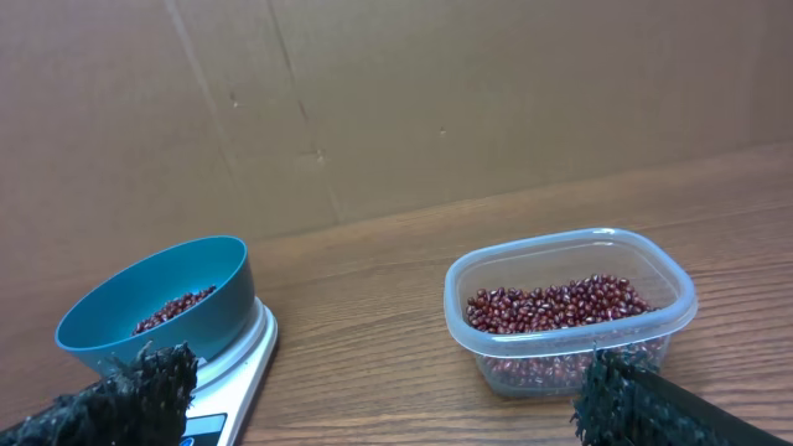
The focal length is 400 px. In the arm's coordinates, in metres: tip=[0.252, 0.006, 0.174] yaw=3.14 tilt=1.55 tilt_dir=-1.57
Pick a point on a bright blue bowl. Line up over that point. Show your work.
Bright blue bowl: pixel (205, 262)
Going straight down, the gripper lands: below the picture
Error right in the picture ~ -0.242 m
Error up in the picture ~ 0.310 m
Picture right, in the arm's axes = (cos(yaw), sin(yaw)) = (cos(3.14), sin(3.14)) = (-1.000, 0.002)
Picture up, in the arm's axes = (-sin(yaw), cos(yaw)) = (-0.002, -1.000)
Move = error right * picture right + error up * picture up = -0.242 * (-1.000, 0.002) + 0.310 * (-0.002, -1.000) = (0.241, -0.310) m
Goal = tip + move = (0.252, 0.006) + (0.241, -0.310) = (0.493, -0.304) m
Distance to move = sqrt(0.241**2 + (-0.310)**2) = 0.393 m
Lined up before moving (within 0.02 m)? 0.393 >= 0.02, so no
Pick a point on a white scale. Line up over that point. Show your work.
White scale: pixel (229, 376)
Going straight down, the gripper lands: below the picture
Error right in the picture ~ -0.187 m
Error up in the picture ~ 0.187 m
Picture right, in the arm's axes = (cos(yaw), sin(yaw)) = (cos(3.14), sin(3.14)) = (-1.000, 0.002)
Picture up, in the arm's axes = (-sin(yaw), cos(yaw)) = (-0.002, -1.000)
Move = error right * picture right + error up * picture up = -0.187 * (-1.000, 0.002) + 0.187 * (-0.002, -1.000) = (0.187, -0.187) m
Goal = tip + move = (0.252, 0.006) + (0.187, -0.187) = (0.439, -0.181) m
Distance to move = sqrt(0.187**2 + (-0.187)**2) = 0.264 m
Lined up before moving (within 0.02 m)? 0.264 >= 0.02, so no
